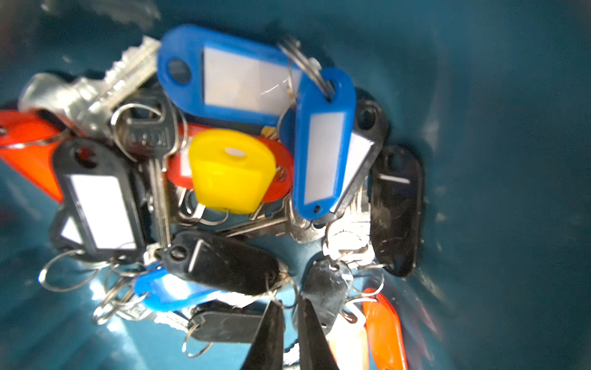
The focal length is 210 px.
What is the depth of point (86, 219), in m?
0.07
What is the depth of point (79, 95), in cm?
6.6
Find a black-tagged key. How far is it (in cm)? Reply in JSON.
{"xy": [210, 260], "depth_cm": 8.3}
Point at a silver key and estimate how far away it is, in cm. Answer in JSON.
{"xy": [150, 136], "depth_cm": 7.0}
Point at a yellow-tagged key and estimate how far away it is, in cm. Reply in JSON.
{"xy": [231, 159], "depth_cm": 6.4}
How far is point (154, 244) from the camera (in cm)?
8.6
